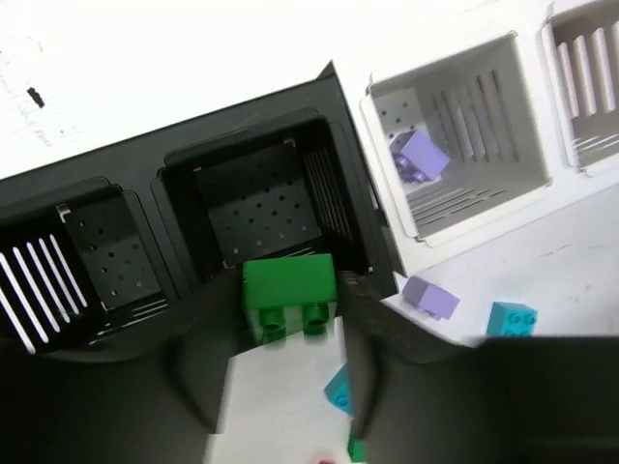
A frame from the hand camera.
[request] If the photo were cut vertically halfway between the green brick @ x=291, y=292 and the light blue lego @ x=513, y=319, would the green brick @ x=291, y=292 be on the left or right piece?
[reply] left
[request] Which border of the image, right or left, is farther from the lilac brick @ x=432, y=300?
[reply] left
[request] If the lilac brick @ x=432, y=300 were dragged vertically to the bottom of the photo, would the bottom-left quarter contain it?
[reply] no
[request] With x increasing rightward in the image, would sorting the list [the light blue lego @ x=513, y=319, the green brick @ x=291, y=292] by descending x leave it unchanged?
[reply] yes
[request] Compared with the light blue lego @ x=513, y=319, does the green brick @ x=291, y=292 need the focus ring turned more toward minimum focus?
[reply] yes
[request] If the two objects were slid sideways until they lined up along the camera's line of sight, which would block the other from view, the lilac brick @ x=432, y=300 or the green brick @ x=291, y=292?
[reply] the green brick
